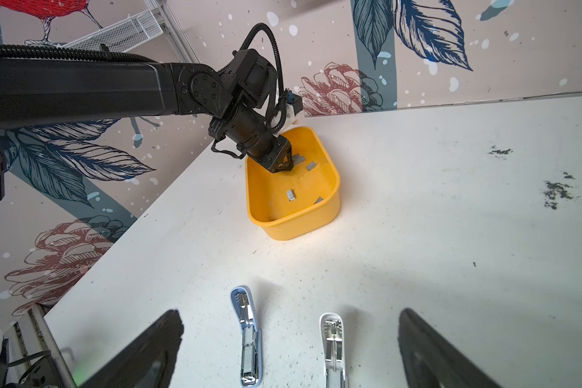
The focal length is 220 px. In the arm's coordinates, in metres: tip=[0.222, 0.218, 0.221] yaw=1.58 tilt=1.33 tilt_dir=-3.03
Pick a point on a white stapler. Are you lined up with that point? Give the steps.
White stapler: pixel (333, 348)
Spot straight below the gripper: below the image
Error right in the image ≈ -0.017 m
Error up in the image ≈ 0.038 m
Image right, in the arm's axes = (cos(yaw), sin(yaw)) = (cos(1.58), sin(1.58)) = (-0.009, 1.000)
Image up, in the arm's axes = (-sin(yaw), cos(yaw)) = (-1.000, -0.009)
Move = error right · image right + error up · image up = -0.017 · (-0.009, 1.000) + 0.038 · (-1.000, -0.009) = (-0.038, -0.017) m
Goal = tip + move = (0.222, 0.218) + (-0.038, -0.017) = (0.184, 0.201) m
Distance to move = √((-0.038)² + (-0.017)²) = 0.042 m
Lined up (within 0.02 m)? 0.042 ≥ 0.02, so no
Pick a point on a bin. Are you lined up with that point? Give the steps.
Bin: pixel (295, 225)
Spot straight below the gripper: below the image
Error right in the image ≈ -0.047 m
Error up in the image ≈ 0.194 m
Image right, in the arm's axes = (cos(yaw), sin(yaw)) = (cos(1.58), sin(1.58)) = (-0.009, 1.000)
Image up, in the arm's axes = (-sin(yaw), cos(yaw)) = (-1.000, -0.009)
Move = error right · image right + error up · image up = -0.047 · (-0.009, 1.000) + 0.194 · (-1.000, -0.009) = (-0.194, -0.049) m
Goal = tip + move = (0.222, 0.218) + (-0.194, -0.049) = (0.028, 0.169) m
Distance to move = √((-0.194)² + (-0.049)²) = 0.200 m
Lined up (within 0.02 m)? 0.200 ≥ 0.02, so no
